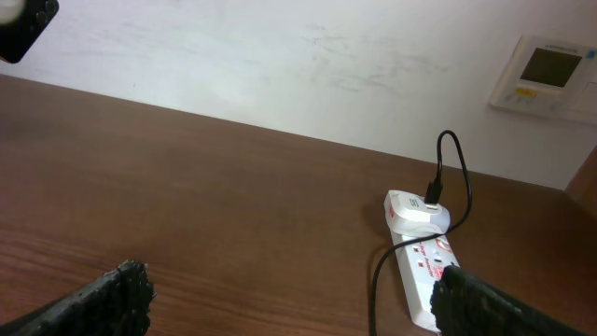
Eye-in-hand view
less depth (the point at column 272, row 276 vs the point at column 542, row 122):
The point at column 272, row 276
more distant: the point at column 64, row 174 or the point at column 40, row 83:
The point at column 40, row 83
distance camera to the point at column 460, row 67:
21.1in
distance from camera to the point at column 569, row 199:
23.6in
